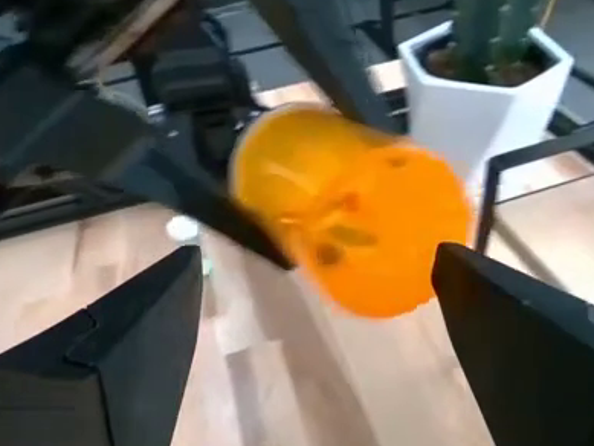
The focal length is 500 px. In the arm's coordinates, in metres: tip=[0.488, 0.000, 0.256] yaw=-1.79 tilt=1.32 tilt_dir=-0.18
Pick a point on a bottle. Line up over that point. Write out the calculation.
Bottle: pixel (355, 211)
Where the gripper would land: below the image
Offset right in the image ~ 0.008 m
Offset up in the image ~ 0.019 m
Image right, in the arm's axes = (cos(yaw), sin(yaw)) = (cos(-1.79), sin(-1.79)) = (-0.217, -0.976)
Image up, in the arm's axes = (-sin(yaw), cos(yaw)) = (0.976, -0.217)
Move = offset right * image right + offset up * image up = 0.008 * (-0.217, -0.976) + 0.019 * (0.976, -0.217) = (0.017, -0.012) m
New position = tip + move = (0.488, 0.000) + (0.017, -0.012) = (0.505, -0.012) m
Length of the move = sqrt(0.017**2 + (-0.012)**2) = 0.021 m
Lined up to begin with (within 0.02 m)? 0.021 >= 0.02, so no
